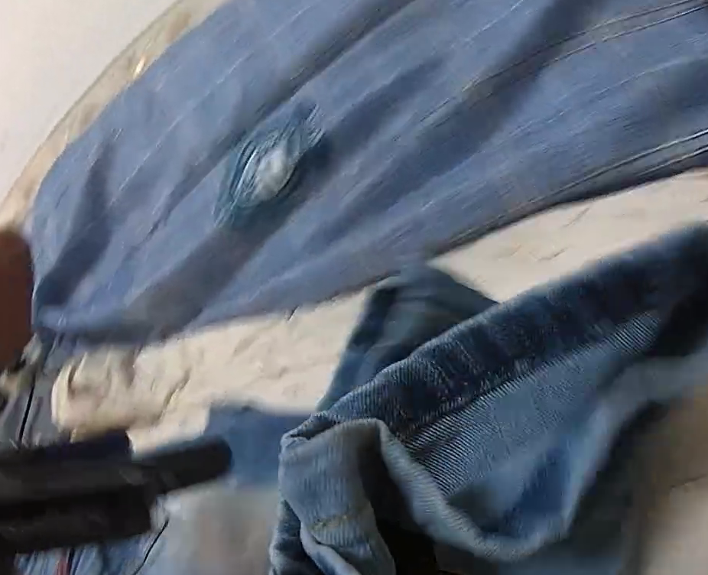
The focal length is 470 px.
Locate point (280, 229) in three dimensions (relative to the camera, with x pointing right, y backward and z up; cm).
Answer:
(-8.2, -53.0, 6.8)

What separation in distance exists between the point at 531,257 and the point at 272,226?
0.30m

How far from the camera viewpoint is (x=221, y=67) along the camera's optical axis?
0.54 meters

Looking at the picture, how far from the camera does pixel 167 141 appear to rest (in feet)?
1.91

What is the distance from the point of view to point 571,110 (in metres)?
0.37

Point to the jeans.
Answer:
[505, 407]

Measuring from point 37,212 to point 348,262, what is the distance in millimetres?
635

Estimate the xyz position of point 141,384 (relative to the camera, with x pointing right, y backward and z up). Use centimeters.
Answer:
(-27.3, -55.0, -11.3)

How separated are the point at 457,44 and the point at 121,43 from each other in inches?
28.61

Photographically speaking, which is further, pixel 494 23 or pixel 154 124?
pixel 154 124

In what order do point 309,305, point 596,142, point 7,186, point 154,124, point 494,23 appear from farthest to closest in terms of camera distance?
point 7,186
point 154,124
point 309,305
point 494,23
point 596,142

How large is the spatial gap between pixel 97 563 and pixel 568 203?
1.533ft

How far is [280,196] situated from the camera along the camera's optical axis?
0.51 metres

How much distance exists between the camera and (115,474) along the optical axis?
127 mm

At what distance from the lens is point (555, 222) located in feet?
1.16

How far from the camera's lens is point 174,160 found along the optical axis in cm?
58.5

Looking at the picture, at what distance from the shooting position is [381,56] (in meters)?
0.47

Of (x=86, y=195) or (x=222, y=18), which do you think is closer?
(x=222, y=18)
